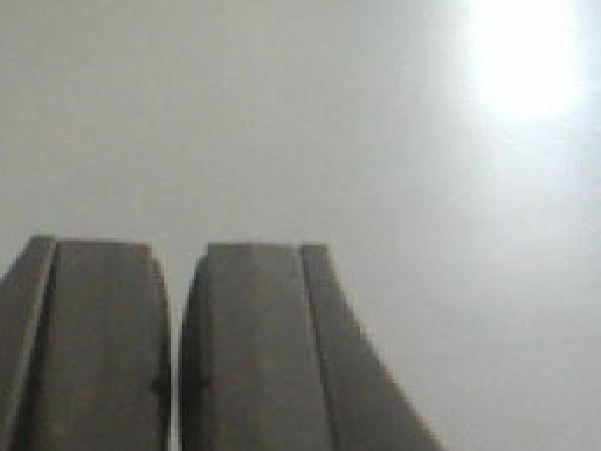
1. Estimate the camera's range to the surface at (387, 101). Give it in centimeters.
Approximately 220.9 cm.
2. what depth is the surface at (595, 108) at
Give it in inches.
Approximately 85.0 in.
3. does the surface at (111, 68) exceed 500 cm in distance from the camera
Nope.
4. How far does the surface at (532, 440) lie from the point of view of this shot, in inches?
Approximately 58.0 in.
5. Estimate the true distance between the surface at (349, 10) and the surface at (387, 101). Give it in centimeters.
Approximately 44.5 cm.
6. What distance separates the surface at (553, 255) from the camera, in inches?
Approximately 70.3 in.
